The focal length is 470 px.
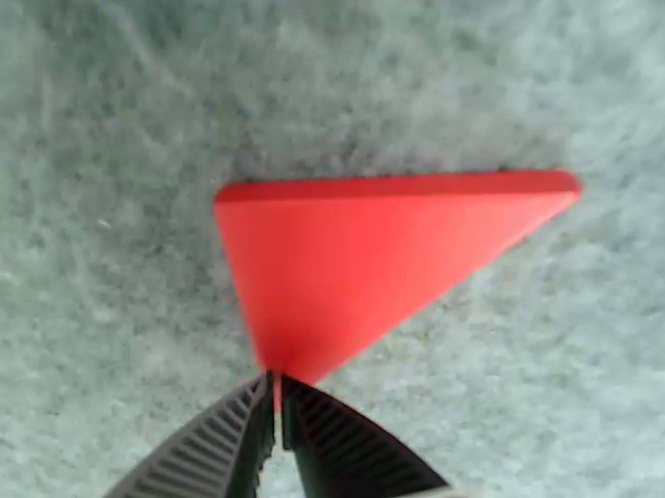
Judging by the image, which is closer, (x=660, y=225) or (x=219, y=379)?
(x=660, y=225)

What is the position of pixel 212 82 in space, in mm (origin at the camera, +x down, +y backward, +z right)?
(-29, -84, -19)

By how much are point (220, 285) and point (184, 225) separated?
1.9cm

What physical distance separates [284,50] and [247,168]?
1.02 inches

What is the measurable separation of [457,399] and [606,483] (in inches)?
2.86

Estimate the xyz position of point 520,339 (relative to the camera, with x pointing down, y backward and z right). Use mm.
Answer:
(24, -119, 50)

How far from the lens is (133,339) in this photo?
13.3cm

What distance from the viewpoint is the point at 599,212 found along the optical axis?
0.293 ft

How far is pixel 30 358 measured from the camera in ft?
0.48

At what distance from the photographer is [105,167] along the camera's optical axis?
0.10m

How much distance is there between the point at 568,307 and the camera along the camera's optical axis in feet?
0.36

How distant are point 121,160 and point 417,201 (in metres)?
0.06

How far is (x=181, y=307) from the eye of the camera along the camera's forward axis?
0.404ft

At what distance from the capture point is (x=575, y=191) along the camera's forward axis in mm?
84

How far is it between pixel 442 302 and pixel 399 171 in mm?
39

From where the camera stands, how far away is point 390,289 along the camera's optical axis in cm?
10.4

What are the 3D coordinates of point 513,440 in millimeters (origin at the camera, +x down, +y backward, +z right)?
(63, -151, 61)

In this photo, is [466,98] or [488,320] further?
[488,320]

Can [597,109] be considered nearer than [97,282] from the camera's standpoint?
Yes

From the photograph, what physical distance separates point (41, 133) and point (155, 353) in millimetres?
67

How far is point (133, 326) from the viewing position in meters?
0.13
